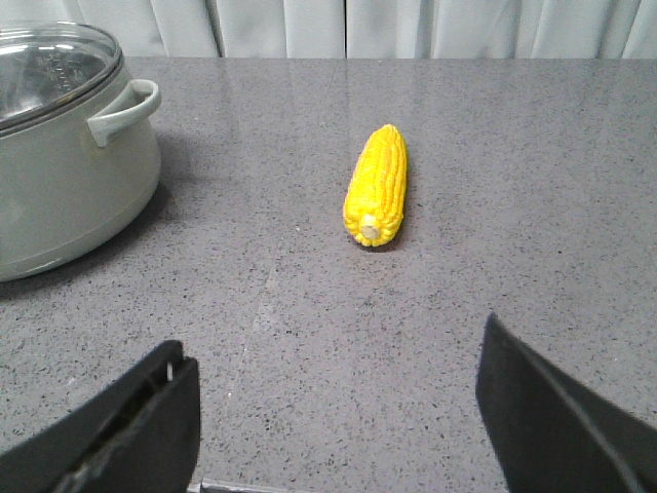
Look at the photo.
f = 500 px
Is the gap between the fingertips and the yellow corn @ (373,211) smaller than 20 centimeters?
no
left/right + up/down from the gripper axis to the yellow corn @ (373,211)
right 3.3 centimeters; down 5.5 centimeters
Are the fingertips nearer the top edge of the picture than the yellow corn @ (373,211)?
no
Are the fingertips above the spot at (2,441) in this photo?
yes
